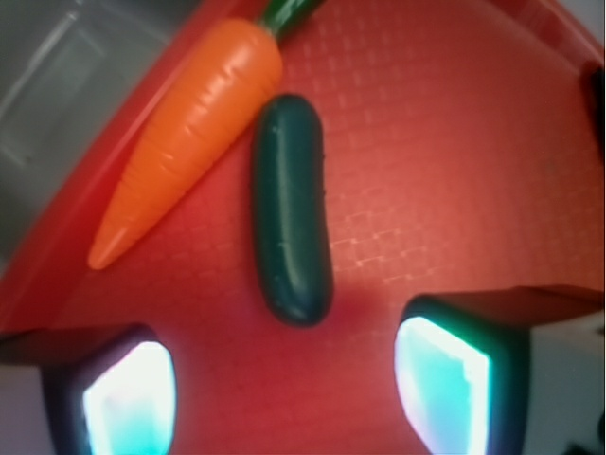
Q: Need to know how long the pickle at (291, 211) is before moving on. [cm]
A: 7.1 cm
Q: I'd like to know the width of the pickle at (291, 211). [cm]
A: 2.2 cm
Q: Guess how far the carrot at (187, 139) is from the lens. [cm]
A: 9.6 cm
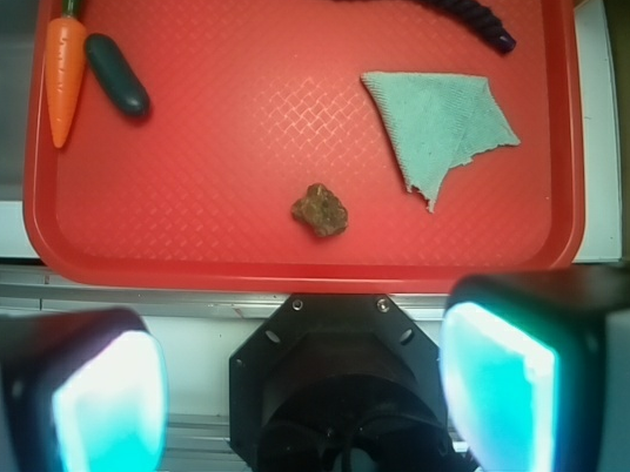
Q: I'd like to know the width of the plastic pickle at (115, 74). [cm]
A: 2.4 cm
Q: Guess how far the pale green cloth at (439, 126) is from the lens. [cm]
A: 28.1 cm
